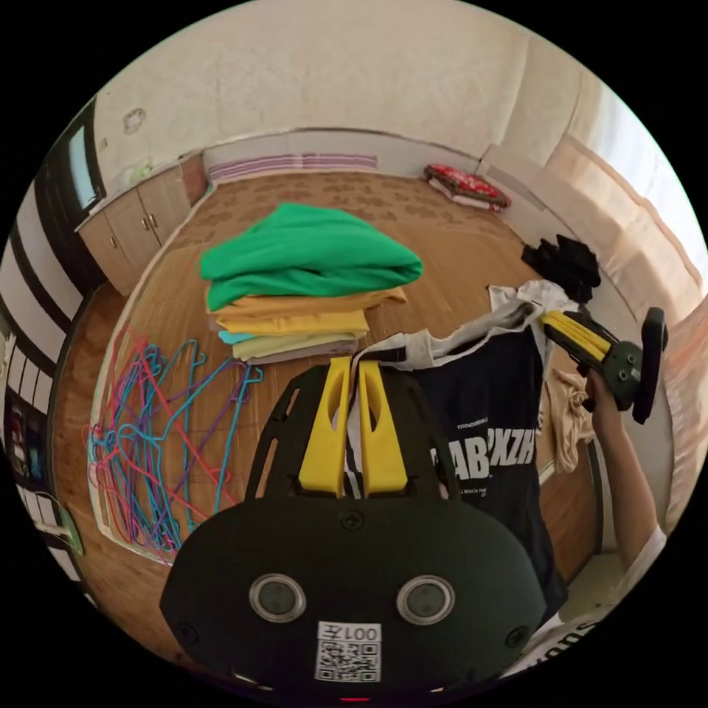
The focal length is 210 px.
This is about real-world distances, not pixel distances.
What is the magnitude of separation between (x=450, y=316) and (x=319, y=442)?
542mm

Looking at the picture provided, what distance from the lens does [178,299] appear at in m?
0.46

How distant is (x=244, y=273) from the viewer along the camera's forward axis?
0.21m

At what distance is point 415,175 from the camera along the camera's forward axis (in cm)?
128.1

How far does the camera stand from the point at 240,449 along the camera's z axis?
0.31 metres

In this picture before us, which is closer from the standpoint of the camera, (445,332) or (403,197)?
(445,332)

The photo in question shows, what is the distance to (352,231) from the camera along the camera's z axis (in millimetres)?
222

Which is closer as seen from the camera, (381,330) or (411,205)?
(381,330)

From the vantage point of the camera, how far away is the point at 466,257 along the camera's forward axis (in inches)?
27.82

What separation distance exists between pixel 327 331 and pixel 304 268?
0.12 metres

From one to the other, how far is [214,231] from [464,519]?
1.06m

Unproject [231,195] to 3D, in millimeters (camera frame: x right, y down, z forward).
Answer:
(-760, -979, 879)

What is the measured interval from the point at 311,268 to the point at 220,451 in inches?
13.46

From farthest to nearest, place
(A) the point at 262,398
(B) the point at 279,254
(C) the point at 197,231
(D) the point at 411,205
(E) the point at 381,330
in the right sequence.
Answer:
(D) the point at 411,205
(C) the point at 197,231
(E) the point at 381,330
(A) the point at 262,398
(B) the point at 279,254

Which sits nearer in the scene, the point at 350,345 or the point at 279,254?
the point at 279,254

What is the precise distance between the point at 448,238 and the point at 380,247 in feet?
2.56

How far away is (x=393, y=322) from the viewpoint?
0.48m

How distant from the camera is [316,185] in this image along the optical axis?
968 mm

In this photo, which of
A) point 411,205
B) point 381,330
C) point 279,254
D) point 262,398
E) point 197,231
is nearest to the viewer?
point 279,254

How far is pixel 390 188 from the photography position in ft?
3.46

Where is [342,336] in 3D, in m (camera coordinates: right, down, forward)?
(-0.029, -0.041, 0.389)

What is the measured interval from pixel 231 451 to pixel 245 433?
45 millimetres

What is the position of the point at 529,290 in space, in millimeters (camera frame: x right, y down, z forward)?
(669, -264, 613)
